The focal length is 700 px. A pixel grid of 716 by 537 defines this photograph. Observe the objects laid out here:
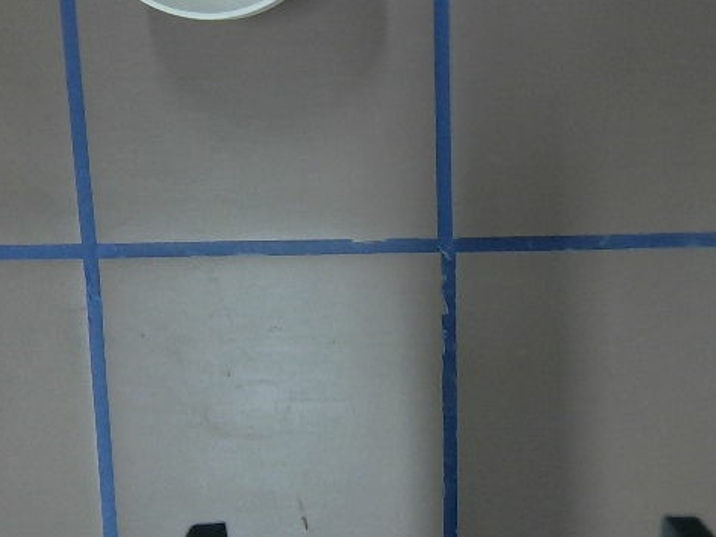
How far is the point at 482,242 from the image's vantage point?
18.31 inches

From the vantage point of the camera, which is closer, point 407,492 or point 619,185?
point 619,185

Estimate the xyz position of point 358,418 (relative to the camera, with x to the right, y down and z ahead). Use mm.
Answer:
(0, 104, 484)

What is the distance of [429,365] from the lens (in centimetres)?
47.7

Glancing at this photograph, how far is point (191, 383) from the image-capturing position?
48.5 centimetres

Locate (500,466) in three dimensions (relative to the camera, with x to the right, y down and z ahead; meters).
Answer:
(0.099, 0.138, 0.484)

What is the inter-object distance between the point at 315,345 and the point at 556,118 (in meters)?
0.219

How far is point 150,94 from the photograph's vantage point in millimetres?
464

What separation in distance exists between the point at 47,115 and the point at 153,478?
256 millimetres

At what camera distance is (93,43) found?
1.515ft

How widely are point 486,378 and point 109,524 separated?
11.22 inches

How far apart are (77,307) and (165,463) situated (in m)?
0.123

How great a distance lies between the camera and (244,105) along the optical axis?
0.462 metres

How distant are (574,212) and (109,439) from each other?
0.353 metres

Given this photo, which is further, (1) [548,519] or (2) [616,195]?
(1) [548,519]

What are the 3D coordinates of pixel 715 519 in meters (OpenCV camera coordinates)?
(0.252, 0.177, 0.482)

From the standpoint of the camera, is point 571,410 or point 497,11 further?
point 571,410

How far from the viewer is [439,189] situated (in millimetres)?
462

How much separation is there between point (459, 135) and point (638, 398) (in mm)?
217

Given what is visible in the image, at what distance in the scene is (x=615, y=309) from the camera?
1.531 feet

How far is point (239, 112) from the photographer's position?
463 mm
